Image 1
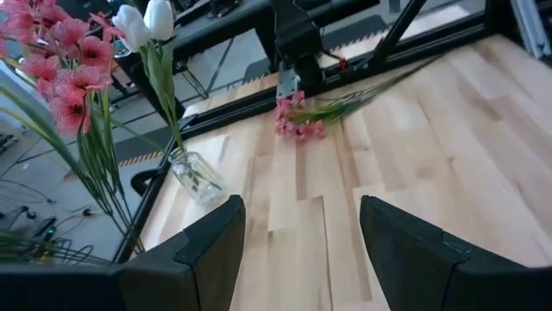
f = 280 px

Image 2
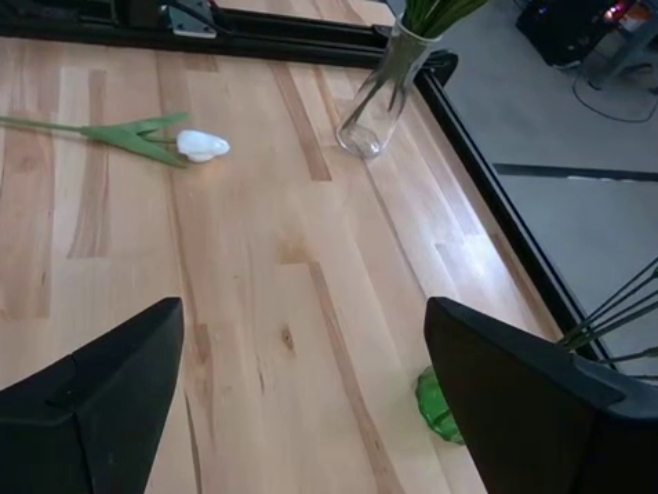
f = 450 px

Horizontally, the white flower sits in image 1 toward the left.
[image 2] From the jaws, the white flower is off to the left as seen in the photo.
